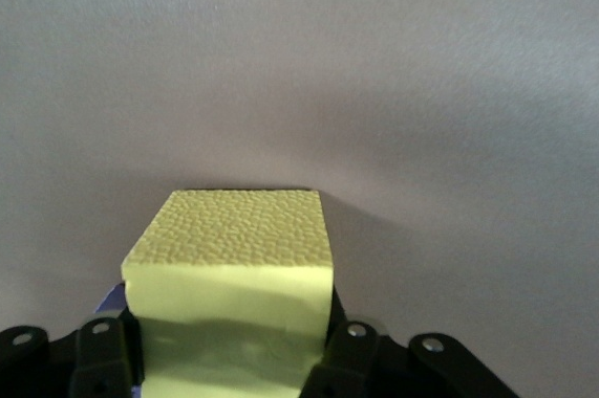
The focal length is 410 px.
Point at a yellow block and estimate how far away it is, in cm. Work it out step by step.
Position in the image: (229, 269)
Opposite edges: (126, 294), (330, 294)
Span in pixels = 330 − 126 = 204 px
True span ≈ 5.9 cm
Depth = focal length × true span / span in pixels = 410 × 5.9 / 204 = 11.9 cm
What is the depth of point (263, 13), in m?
0.154
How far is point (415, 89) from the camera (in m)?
0.155
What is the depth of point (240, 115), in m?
0.165
